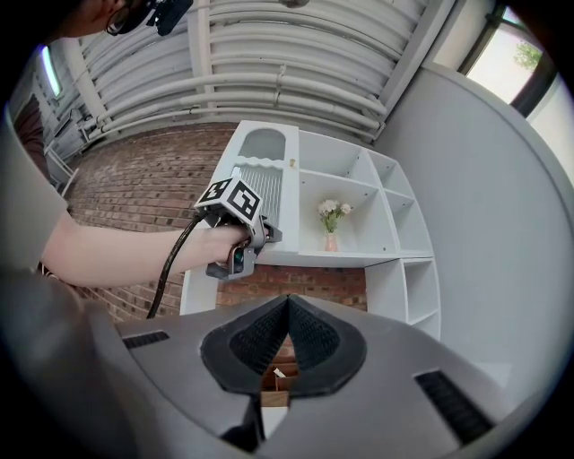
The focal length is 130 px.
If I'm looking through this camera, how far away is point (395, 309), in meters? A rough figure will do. About 0.40 m.
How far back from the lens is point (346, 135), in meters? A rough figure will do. About 1.29 m.
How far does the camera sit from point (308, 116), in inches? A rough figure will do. About 40 in.
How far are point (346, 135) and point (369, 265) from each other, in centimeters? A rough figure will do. About 144 cm.
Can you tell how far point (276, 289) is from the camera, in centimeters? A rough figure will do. About 61 cm.
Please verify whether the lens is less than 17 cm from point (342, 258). No.
